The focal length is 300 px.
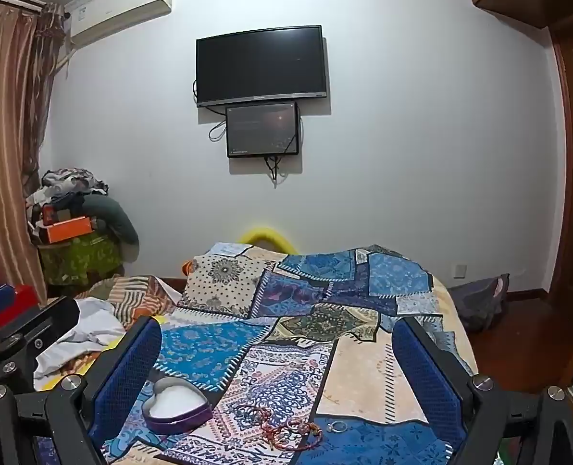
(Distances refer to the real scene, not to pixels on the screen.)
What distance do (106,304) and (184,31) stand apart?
1635 millimetres

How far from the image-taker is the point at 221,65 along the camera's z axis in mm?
1454

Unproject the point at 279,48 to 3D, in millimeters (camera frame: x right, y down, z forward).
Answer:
(-30, -1011, 1405)

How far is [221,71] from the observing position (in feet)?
4.802

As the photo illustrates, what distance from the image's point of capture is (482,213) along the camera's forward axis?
1555mm

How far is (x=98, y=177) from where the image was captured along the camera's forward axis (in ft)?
5.739

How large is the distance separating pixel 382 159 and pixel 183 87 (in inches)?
48.92

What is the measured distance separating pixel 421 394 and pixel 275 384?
0.353m

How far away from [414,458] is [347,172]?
58.93 inches

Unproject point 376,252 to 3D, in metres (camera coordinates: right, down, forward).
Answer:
(0.312, 0.068, 0.994)

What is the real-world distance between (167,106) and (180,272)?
3.503 feet

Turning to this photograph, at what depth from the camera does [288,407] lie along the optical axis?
1.121ft

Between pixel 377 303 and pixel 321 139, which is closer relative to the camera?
pixel 377 303

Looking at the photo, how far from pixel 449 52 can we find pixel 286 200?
137.8 cm

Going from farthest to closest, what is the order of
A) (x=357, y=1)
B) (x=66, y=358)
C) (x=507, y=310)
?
(x=507, y=310) > (x=357, y=1) > (x=66, y=358)

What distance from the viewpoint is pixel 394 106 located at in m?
1.479

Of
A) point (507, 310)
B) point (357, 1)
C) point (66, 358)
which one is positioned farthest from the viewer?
point (507, 310)

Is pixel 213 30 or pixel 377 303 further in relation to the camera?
pixel 213 30

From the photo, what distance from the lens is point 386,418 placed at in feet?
1.036

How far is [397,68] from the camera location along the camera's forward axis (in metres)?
1.422

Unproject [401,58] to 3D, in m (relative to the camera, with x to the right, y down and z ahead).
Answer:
(0.669, -0.996, 1.402)

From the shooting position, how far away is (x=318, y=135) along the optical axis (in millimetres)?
1567
